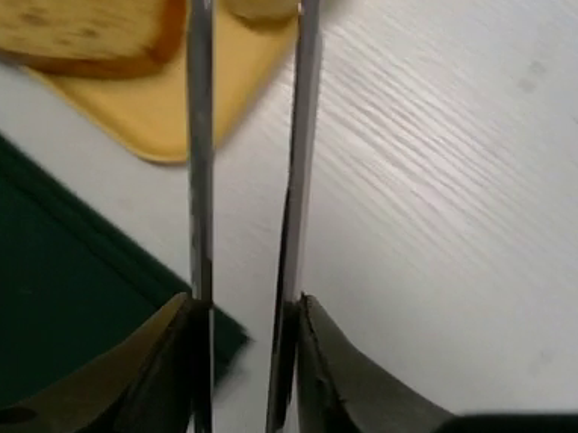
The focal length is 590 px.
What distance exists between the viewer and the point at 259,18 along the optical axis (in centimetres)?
28.4

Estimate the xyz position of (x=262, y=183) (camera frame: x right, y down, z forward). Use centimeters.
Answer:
(-1.3, -1.6, 29.0)

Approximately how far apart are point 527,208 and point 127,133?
7.61 inches

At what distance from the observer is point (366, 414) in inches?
2.95

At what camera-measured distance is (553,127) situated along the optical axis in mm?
276

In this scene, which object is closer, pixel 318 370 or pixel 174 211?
pixel 318 370

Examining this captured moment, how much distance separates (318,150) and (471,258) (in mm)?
88

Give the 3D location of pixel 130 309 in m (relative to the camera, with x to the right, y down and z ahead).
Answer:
(-0.073, 0.043, 0.270)

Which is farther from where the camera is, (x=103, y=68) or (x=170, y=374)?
(x=103, y=68)

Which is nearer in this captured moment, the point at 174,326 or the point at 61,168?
the point at 174,326

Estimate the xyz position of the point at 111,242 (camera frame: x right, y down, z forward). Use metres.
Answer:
(-0.083, 0.012, 0.273)

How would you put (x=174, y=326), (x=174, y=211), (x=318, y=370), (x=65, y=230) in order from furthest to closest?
(x=174, y=211) > (x=65, y=230) > (x=174, y=326) > (x=318, y=370)

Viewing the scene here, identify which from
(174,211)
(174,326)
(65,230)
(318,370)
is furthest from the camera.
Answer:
(174,211)

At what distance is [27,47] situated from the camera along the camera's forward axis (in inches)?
10.31

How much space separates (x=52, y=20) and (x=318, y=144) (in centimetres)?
13.3

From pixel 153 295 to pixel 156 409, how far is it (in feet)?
0.574

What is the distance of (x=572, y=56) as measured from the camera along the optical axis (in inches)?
10.81

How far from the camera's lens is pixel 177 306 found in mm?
132

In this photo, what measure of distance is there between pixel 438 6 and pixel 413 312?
0.471ft

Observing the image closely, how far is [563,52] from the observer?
0.902 ft

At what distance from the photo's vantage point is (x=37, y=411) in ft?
0.247

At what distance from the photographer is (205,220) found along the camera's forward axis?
291mm

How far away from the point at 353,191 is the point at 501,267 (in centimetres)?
7.8
